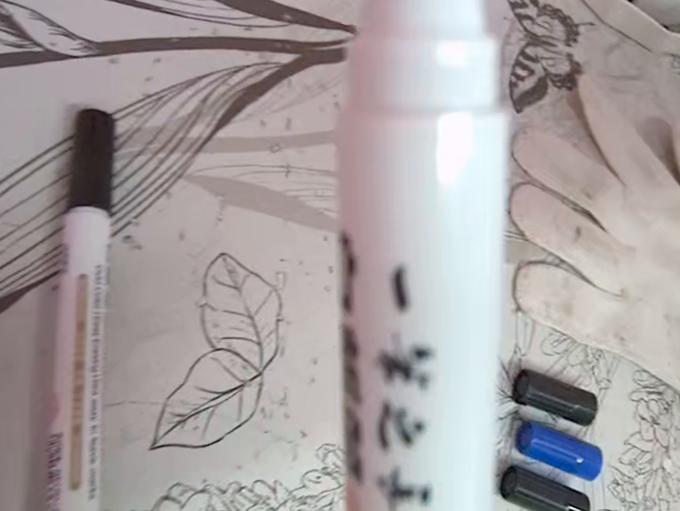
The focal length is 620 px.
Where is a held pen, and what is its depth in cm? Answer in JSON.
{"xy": [422, 211], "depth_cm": 4.6}
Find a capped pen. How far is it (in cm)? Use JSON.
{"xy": [77, 346], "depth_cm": 18.6}
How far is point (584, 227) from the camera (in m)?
0.30
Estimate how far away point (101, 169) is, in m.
0.20
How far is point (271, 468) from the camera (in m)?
0.21
